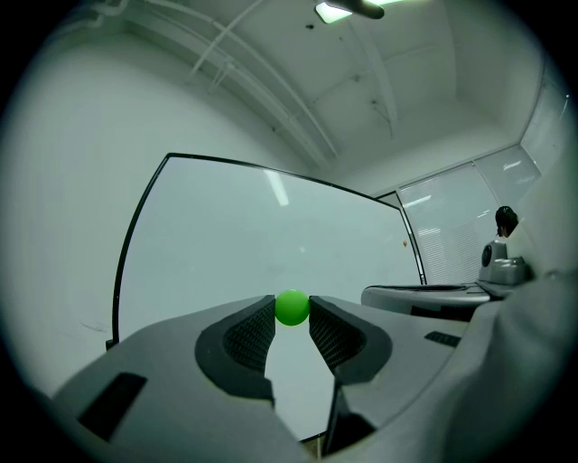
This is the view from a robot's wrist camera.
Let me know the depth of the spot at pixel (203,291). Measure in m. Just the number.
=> 0.243
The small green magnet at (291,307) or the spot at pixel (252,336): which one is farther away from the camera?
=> small green magnet at (291,307)
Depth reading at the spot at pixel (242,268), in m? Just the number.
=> 0.296
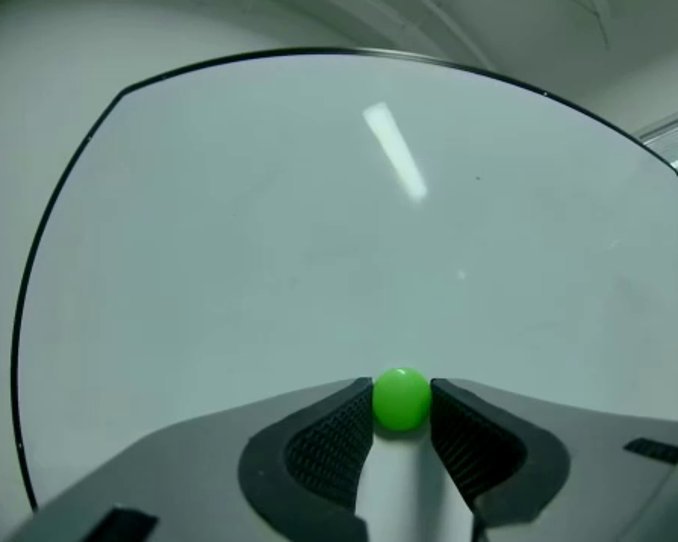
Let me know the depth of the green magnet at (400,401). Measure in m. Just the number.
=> 0.096
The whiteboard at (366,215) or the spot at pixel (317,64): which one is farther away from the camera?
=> spot at pixel (317,64)
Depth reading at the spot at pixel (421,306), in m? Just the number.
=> 0.113
